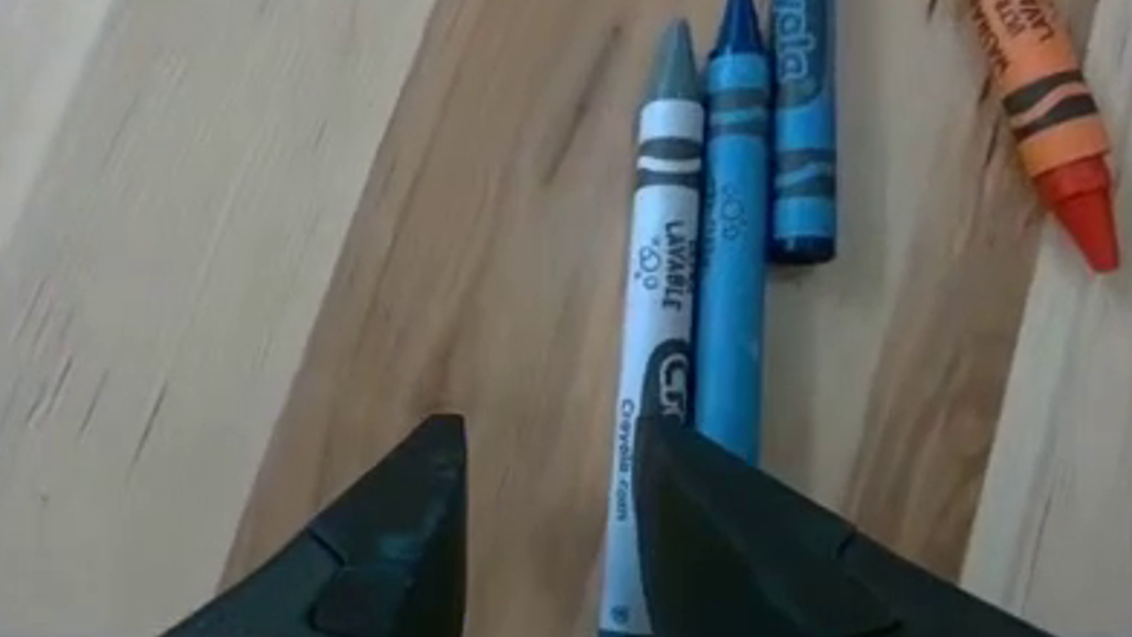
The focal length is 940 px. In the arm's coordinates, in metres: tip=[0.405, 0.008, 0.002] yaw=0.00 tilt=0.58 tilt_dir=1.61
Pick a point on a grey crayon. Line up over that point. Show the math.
Grey crayon: at (644, 392)
Spot straight below the gripper: (557, 468)
Offset right in the image: about 0.010 m
Offset up in the image: about 0.009 m
Image right, in the arm's axes = (cos(yaw), sin(yaw)) = (cos(0.00), sin(0.00)) = (1.000, 0.000)
Image up, in the arm's axes = (-sin(yaw), cos(yaw)) = (0.000, 1.000)
Move = offset right * image right + offset up * image up = 0.010 * (1.000, 0.000) + 0.009 * (0.000, 1.000) = (0.010, 0.009) m
New position = tip + move = (0.405, 0.008) + (0.010, 0.009) = (0.415, 0.017) m
Length of the move = sqrt(0.010^2 + 0.009^2) = 0.013 m
Lined up before the move (within 0.02 m)? 0.013 < 0.02, so yes
